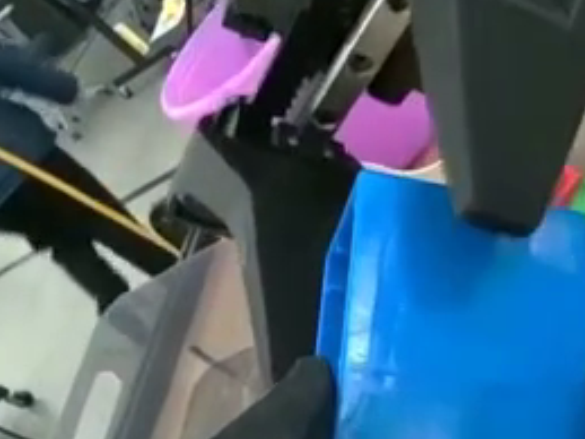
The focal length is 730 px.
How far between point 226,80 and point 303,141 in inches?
14.57

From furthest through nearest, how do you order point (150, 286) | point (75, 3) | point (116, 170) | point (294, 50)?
1. point (75, 3)
2. point (116, 170)
3. point (150, 286)
4. point (294, 50)

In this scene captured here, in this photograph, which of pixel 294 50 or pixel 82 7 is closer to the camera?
pixel 294 50

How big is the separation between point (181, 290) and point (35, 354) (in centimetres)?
288.2

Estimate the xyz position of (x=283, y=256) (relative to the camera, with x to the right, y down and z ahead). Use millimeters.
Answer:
(-2, 9, 168)

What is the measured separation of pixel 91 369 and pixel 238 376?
9.3cm

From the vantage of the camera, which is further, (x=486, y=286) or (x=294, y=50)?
(x=294, y=50)

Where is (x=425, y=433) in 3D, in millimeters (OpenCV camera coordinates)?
(17, 28, 92)

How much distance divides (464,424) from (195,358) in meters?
0.441

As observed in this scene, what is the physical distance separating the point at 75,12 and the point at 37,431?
299.9 cm

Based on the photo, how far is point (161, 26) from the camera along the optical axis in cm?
463.7

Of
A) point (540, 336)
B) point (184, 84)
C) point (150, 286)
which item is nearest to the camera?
point (540, 336)

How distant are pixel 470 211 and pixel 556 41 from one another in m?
0.033

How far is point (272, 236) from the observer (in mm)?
171

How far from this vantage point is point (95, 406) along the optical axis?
47.0 cm

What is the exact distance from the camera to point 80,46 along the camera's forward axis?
17.105 ft

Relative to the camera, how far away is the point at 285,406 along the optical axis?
0.087 meters

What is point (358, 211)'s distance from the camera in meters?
0.109

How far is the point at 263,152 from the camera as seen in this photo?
191 mm

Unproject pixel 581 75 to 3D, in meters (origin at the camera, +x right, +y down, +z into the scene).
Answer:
(0.044, -0.022, 0.106)

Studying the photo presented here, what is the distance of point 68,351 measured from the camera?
292.6 cm

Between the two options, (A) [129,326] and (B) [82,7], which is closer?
(A) [129,326]

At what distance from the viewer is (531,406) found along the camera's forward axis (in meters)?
0.094
